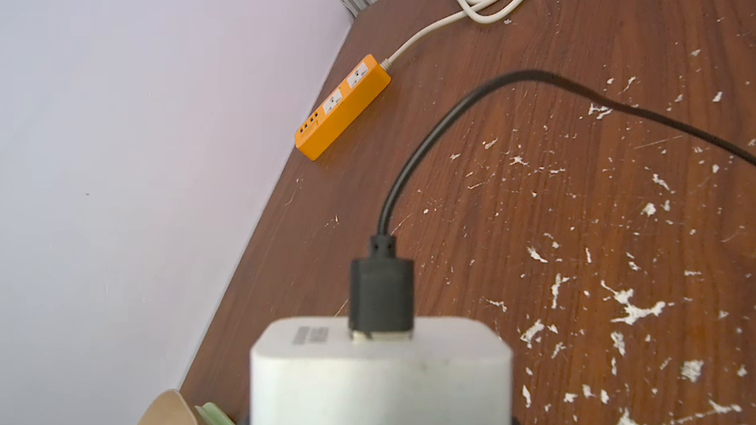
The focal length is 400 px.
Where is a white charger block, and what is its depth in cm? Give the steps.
Pixel: (382, 421)
Opposite edges: (252, 419), (510, 419)
Size in the image = 510 - 252 = 258 px
Physical size ≈ 4.3 cm
Depth = focal length × physical size / size in the image = 400 × 4.3 / 258 = 6.7 cm
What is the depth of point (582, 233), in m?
0.263
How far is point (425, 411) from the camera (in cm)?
6.6
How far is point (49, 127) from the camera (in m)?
0.464
